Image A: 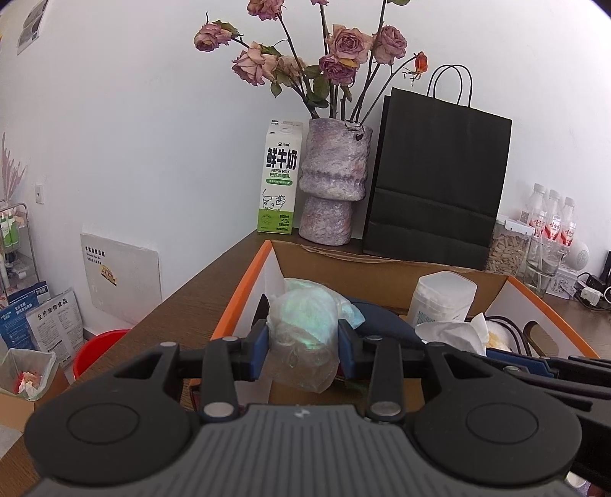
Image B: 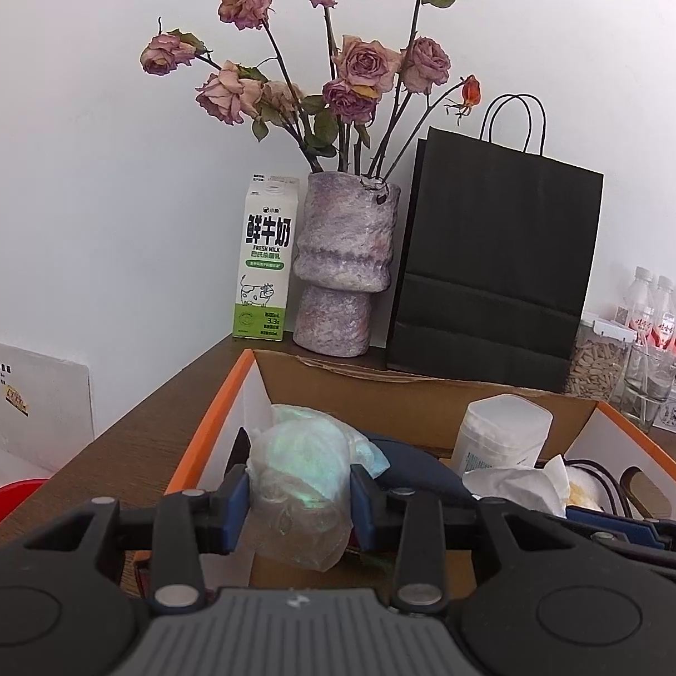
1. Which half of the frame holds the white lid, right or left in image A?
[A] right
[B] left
[A] right
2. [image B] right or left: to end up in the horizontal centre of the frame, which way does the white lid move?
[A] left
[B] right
[A] left
